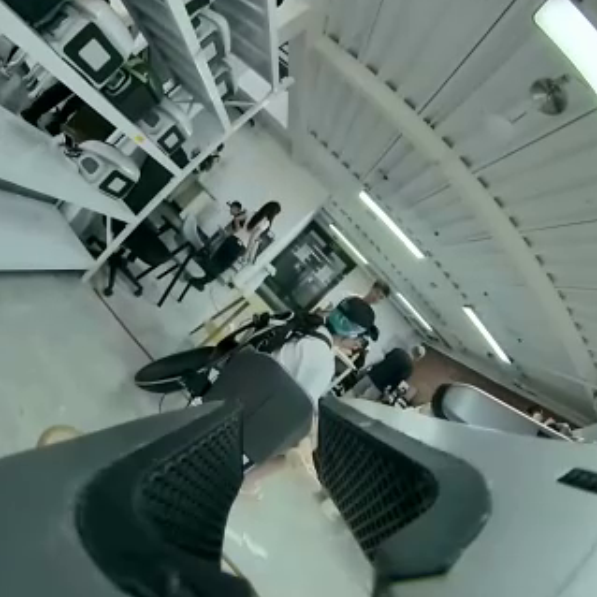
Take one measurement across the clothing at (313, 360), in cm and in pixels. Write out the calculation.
Actual size ≈ 24.2 cm
Endpoints: (296, 339), (331, 380)
Size in pixels = sqrt((331 - 296)^2 + (380 - 339)^2) = 54 px
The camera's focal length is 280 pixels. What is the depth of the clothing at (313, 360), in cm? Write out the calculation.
Distance = focal length * actual size / size in pixels = 280 * 24.2 / 54 = 125.5 cm
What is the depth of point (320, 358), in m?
1.189
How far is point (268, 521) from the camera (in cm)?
134.4
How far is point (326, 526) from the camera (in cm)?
164.7
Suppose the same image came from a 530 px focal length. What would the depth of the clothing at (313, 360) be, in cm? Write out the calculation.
Distance = focal length * actual size / size in pixels = 530 * 24.2 / 54 = 237.5 cm
